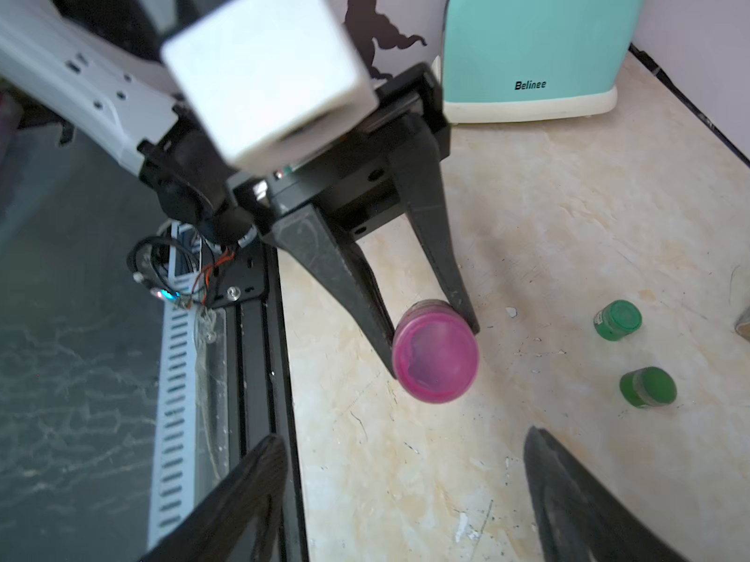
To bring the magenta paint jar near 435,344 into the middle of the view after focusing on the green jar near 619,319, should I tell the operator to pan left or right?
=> Left.
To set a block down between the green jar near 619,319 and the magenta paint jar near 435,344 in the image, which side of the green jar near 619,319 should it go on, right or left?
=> Left.
